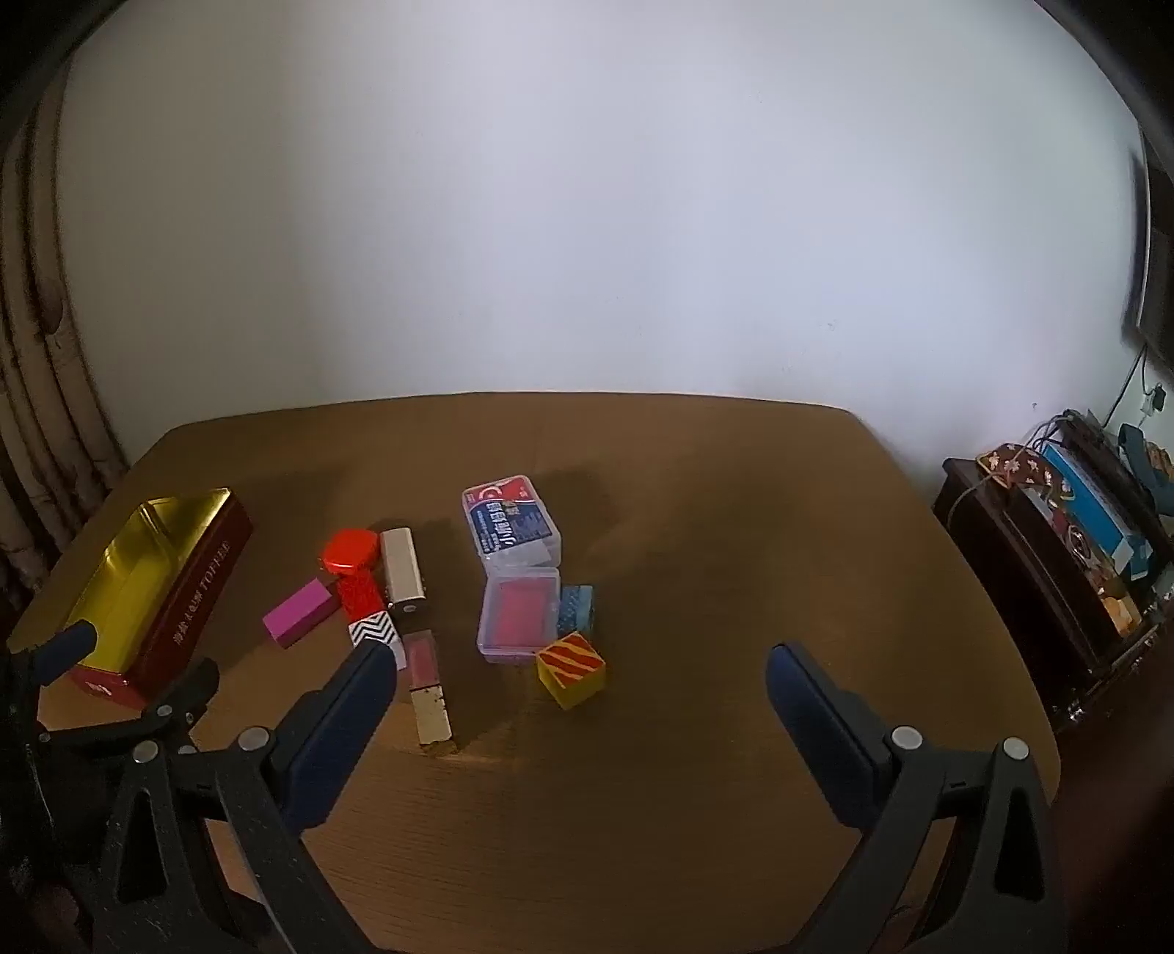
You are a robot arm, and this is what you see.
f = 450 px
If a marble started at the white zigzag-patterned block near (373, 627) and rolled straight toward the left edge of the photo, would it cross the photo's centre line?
No.
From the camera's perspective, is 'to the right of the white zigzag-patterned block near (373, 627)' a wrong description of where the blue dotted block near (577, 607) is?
No.
